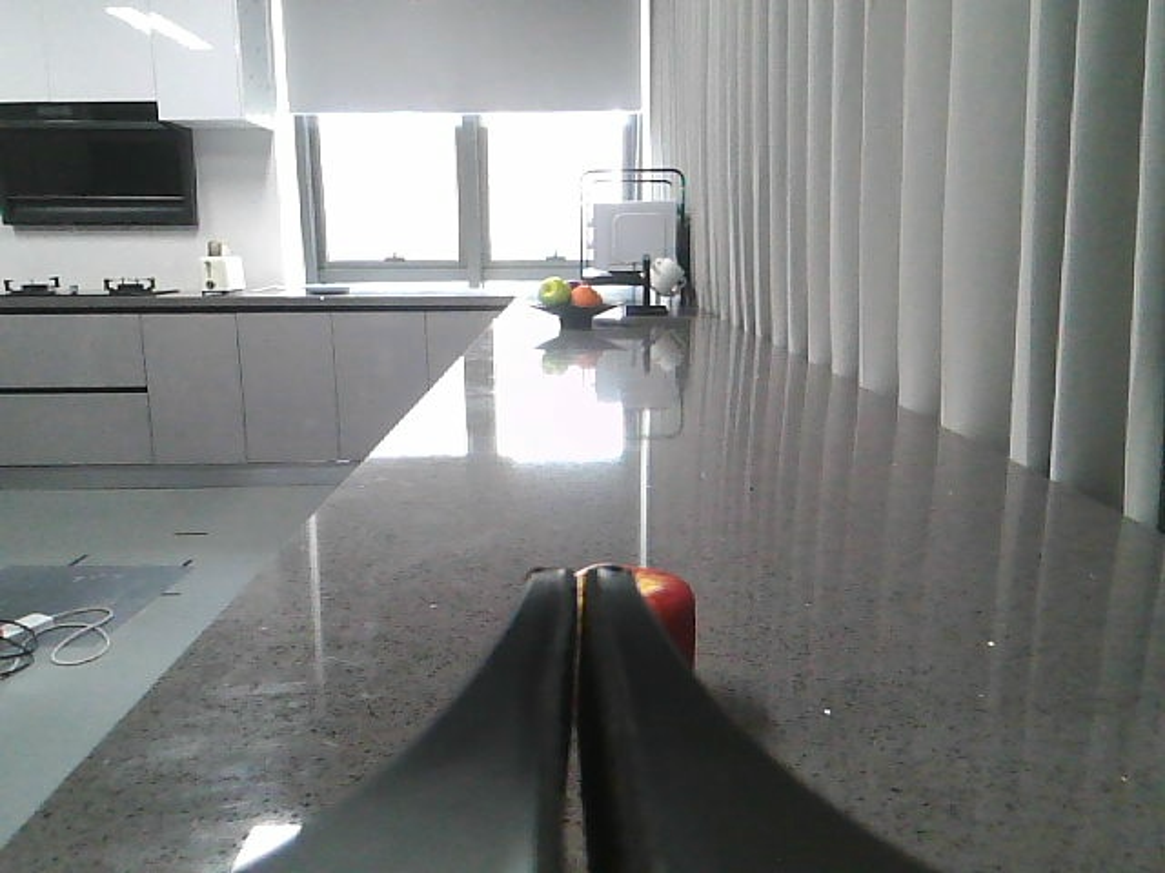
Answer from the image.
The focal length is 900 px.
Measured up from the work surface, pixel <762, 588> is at zero inches.
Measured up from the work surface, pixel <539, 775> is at seven inches.
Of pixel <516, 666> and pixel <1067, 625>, pixel <516, 666> is higher.
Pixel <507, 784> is seven inches above the work surface.
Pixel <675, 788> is seven inches above the work surface.
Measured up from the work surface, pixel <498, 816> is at seven inches.
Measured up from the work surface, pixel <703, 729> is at seven inches.
